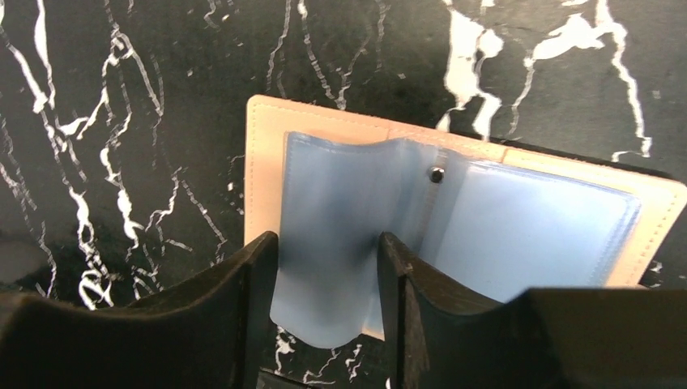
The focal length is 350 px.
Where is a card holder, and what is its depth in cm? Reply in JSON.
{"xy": [516, 228], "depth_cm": 13.1}
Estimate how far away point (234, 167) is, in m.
0.163
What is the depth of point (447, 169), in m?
0.132
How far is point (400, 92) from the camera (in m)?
0.131
